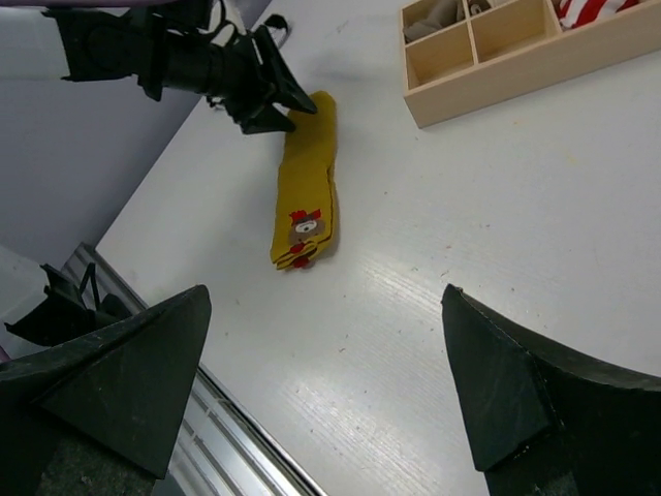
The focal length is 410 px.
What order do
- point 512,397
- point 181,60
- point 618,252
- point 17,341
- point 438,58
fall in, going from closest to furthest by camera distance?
point 512,397 < point 618,252 < point 181,60 < point 438,58 < point 17,341

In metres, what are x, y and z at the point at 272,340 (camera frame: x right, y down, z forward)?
(-0.074, 0.105, 0.453)

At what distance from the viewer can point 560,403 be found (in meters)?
0.07

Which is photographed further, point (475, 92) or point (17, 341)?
point (17, 341)

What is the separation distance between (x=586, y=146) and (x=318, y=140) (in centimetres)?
31.2

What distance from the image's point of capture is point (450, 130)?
452 millimetres

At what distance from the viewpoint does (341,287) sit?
17.18 inches

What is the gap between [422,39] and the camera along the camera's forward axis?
0.46 m

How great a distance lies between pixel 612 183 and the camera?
13.57 inches

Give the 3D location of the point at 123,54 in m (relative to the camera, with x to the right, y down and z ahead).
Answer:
(-0.201, -0.179, 0.376)

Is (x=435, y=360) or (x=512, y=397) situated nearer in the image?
(x=512, y=397)

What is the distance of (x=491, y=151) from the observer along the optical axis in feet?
1.36

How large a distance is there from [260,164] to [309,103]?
4.68 inches

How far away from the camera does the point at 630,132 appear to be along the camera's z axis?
0.35m

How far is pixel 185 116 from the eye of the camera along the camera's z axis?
32.03 inches

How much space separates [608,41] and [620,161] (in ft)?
0.38

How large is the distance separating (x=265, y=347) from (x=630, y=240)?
1.184 ft

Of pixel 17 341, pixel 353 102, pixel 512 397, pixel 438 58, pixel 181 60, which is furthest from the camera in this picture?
pixel 17 341

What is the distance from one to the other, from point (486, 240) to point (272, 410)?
0.27 m

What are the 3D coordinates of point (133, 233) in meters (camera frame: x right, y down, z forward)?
(-0.352, -0.022, 0.693)

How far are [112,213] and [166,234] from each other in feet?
0.72

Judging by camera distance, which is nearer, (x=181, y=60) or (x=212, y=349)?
(x=181, y=60)

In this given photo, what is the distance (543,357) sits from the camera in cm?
8.3
